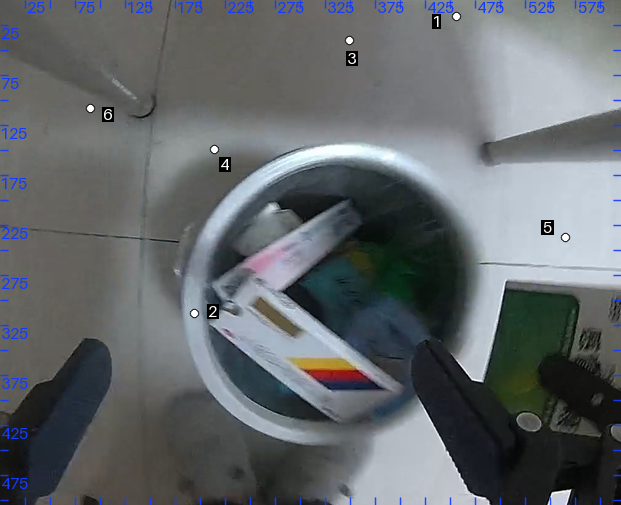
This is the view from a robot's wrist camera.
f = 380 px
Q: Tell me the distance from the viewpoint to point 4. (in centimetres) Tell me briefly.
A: Point 4 sits about 51.5 centimetres away.
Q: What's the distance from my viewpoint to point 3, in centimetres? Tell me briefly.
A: Roughly 51.8 centimetres.
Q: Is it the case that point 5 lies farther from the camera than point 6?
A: yes
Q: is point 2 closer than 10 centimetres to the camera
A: no
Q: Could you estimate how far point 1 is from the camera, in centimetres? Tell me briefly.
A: 53.9 centimetres, roughly.
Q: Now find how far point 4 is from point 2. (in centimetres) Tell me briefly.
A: Somewhere around 29.6 centimetres.
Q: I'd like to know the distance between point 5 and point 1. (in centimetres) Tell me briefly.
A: 48.7 centimetres or so.
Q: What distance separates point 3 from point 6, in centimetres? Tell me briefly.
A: It's about 41.9 centimetres.
